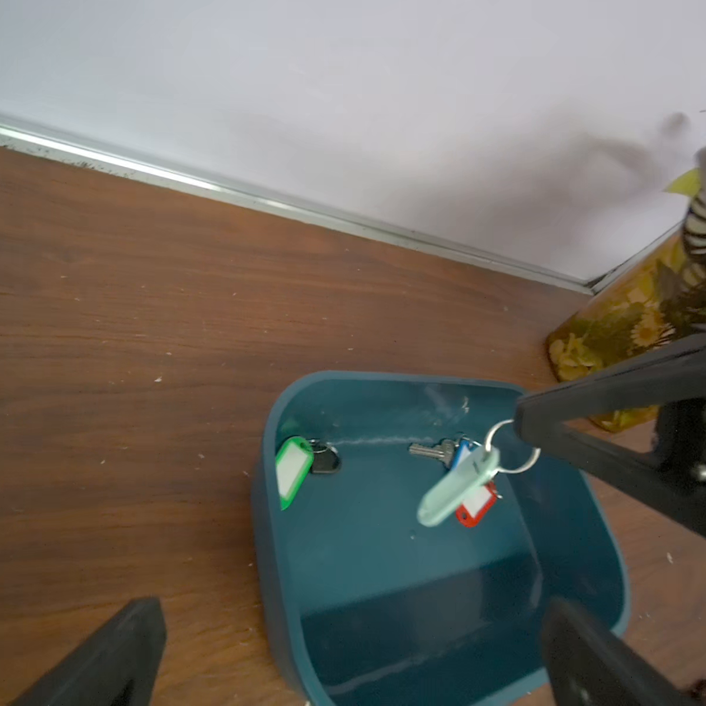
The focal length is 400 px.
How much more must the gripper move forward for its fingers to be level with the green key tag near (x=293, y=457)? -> Approx. 14.1 cm.
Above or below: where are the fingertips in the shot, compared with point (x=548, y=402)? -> In the shot, the fingertips are below point (x=548, y=402).
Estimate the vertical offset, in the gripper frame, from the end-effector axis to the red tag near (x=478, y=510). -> The gripper's vertical error to the red tag near (x=478, y=510), expressed in its own frame, is 13.7 cm down.
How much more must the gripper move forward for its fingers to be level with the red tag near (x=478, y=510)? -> Approx. 17.2 cm.
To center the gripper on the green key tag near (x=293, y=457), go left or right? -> I'd say left.
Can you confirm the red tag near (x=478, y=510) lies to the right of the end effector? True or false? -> True.
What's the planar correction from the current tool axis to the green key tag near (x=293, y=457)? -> The gripper should go 3.1 cm left and 6.6 cm down.
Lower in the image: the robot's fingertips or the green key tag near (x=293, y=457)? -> The robot's fingertips are lower in the image.
